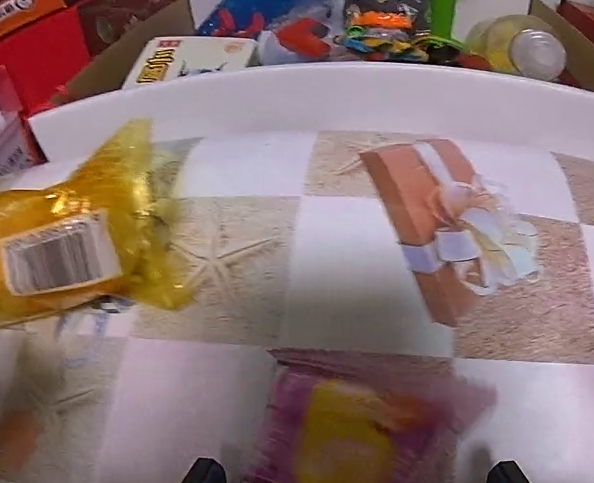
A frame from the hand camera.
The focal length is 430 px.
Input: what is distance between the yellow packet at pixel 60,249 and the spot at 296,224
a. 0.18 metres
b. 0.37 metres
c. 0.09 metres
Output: c
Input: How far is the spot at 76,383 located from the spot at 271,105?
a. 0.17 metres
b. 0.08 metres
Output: a
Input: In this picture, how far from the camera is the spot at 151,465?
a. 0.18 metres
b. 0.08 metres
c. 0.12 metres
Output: c
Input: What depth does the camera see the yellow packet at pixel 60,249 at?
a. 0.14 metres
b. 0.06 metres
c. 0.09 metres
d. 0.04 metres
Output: a
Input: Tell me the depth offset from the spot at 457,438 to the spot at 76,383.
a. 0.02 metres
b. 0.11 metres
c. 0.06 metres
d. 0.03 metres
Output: d
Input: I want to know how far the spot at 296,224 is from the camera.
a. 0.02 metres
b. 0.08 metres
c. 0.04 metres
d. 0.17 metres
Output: d
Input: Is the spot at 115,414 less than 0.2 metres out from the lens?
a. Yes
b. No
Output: a
